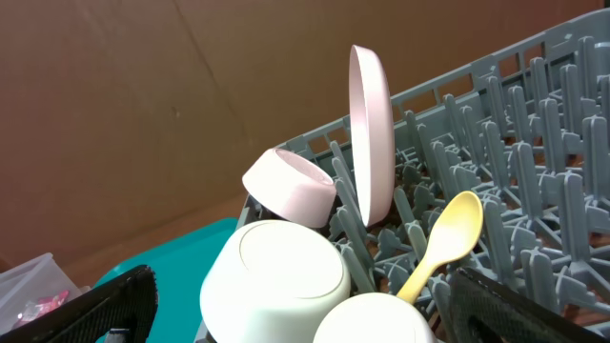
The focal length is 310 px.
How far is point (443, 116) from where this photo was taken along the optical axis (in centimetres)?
43.7

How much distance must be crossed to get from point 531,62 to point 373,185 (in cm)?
27.6

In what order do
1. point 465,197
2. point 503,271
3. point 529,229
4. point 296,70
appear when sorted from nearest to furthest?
point 465,197, point 503,271, point 529,229, point 296,70

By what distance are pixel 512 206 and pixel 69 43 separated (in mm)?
710

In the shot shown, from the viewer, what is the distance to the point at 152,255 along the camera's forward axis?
1.903 feet

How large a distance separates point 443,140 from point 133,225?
684 millimetres

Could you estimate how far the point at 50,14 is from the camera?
1.696 ft

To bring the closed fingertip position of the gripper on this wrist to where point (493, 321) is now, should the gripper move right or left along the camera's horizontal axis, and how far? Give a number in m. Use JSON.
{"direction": "right", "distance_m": 0.047}

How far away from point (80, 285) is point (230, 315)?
24.45 inches

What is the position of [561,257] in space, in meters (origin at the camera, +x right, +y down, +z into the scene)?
(0.203, 0.068, 0.239)

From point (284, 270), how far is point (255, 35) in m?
0.442

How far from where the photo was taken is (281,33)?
0.532 metres

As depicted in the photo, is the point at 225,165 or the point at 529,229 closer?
the point at 529,229

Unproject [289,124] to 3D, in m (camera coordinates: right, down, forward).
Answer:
(-0.025, -0.090, 0.608)

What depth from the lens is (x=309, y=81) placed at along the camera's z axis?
570 mm

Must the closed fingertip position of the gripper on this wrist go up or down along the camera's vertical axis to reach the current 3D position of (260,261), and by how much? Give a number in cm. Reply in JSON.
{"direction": "down", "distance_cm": 3.1}

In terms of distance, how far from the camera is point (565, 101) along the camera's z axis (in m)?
0.333

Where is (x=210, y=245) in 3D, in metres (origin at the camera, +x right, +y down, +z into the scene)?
(-0.158, 0.129, 0.531)

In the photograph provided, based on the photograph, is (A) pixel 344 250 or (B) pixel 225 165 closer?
(A) pixel 344 250

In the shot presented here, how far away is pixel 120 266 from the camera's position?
0.588 metres

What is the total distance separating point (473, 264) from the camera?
10.61 inches

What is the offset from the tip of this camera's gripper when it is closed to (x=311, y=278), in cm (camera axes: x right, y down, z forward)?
(0.7, 4.3, 12.6)

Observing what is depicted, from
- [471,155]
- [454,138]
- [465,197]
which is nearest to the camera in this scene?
[465,197]

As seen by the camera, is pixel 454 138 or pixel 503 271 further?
pixel 454 138

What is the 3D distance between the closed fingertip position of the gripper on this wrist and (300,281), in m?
0.128

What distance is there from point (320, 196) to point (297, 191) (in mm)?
28

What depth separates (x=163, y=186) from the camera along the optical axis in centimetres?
67.3
